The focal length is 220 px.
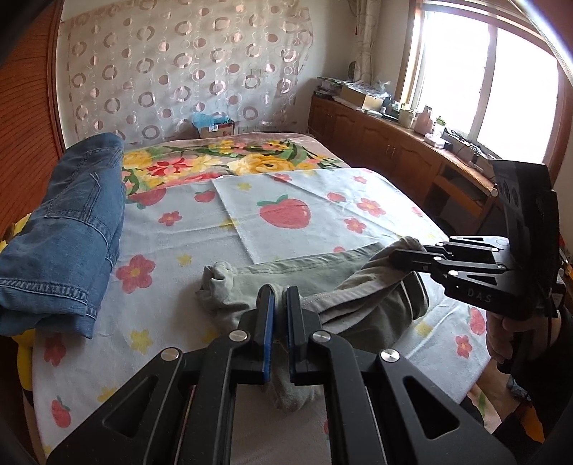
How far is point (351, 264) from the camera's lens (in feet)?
0.840

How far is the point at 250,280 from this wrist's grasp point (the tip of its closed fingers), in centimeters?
10.0

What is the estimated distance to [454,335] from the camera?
0.681 ft

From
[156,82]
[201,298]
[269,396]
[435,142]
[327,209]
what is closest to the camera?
[269,396]

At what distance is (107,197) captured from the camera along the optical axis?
0.188 m

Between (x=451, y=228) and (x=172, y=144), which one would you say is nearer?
(x=172, y=144)

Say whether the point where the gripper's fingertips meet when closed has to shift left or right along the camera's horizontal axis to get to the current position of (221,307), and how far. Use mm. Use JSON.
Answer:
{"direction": "left", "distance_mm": 55}

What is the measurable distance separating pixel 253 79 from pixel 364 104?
1029 mm

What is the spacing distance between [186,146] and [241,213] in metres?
1.143

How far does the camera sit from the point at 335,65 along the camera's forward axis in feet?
5.833

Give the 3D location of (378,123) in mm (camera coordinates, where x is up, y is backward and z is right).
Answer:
(947, -1444, 756)

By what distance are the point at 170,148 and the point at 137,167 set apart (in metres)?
0.288

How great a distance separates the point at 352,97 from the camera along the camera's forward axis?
5.245 ft

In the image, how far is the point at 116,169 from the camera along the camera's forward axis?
212 mm

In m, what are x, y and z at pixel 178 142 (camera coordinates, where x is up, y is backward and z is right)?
(0.656, -1.217, -0.665)

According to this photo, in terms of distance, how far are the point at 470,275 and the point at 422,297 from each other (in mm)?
74

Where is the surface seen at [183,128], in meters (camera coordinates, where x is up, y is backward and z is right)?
(1.056, -1.699, -0.896)

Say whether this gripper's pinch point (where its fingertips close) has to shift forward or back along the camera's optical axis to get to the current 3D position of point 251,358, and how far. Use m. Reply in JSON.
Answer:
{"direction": "back", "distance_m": 0.060}

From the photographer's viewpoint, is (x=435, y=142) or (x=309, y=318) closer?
(x=309, y=318)

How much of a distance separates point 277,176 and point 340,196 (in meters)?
0.128

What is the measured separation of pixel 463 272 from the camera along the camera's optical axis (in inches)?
5.23

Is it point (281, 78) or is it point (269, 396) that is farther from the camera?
point (281, 78)

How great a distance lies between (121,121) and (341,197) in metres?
2.028

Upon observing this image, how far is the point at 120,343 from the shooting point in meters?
0.165

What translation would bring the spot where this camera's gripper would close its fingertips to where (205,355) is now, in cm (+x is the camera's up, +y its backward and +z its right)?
(-0.3, 6.5, -2.6)

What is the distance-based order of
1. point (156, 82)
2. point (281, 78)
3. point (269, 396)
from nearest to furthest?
point (269, 396)
point (156, 82)
point (281, 78)

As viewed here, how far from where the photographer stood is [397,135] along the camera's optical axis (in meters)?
1.330
